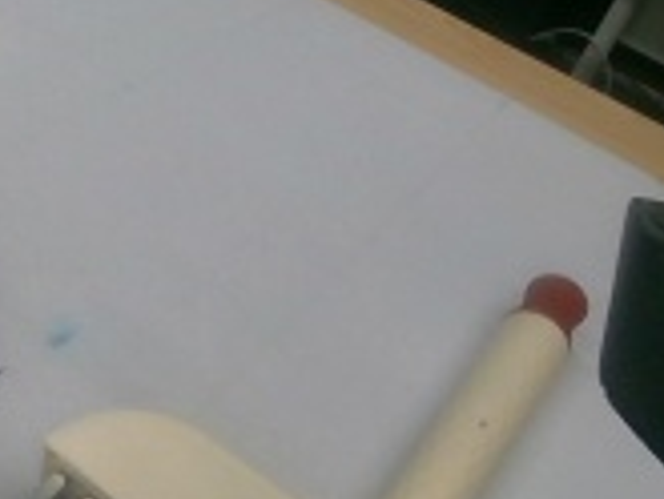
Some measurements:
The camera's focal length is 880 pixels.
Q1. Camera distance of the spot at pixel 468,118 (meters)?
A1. Depth: 0.416 meters.

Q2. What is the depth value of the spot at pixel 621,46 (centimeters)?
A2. Roughly 168.4 centimeters.

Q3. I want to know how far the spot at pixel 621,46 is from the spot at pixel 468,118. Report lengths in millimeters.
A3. Looks like 1388 millimeters.

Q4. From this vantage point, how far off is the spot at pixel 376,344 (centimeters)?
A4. Roughly 29.3 centimeters from the viewpoint.

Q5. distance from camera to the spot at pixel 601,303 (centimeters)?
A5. The spot at pixel 601,303 sits about 34.7 centimeters away.

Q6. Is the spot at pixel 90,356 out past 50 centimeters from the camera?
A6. No

